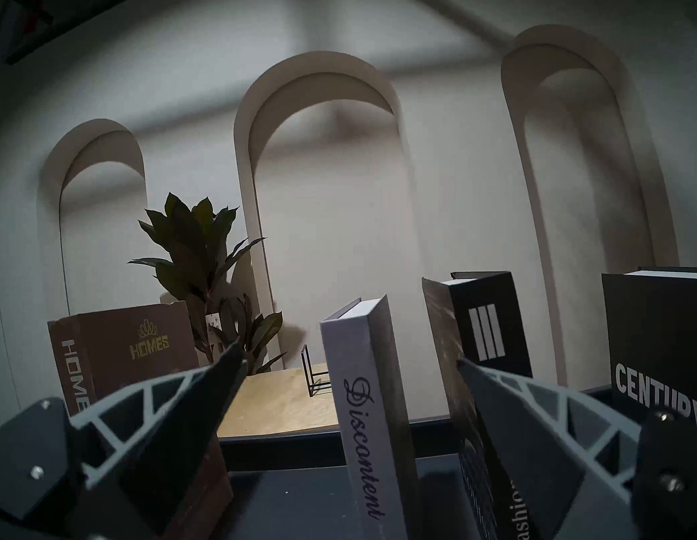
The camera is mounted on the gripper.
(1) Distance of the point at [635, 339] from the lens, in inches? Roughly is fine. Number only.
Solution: 10
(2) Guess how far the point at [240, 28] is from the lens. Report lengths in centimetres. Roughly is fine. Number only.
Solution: 152
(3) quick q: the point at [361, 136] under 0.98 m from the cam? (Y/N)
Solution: N.
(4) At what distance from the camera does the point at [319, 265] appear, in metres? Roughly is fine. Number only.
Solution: 1.65
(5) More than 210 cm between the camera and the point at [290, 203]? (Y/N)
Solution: N.
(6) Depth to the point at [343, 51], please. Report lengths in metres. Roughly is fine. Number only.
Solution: 1.48
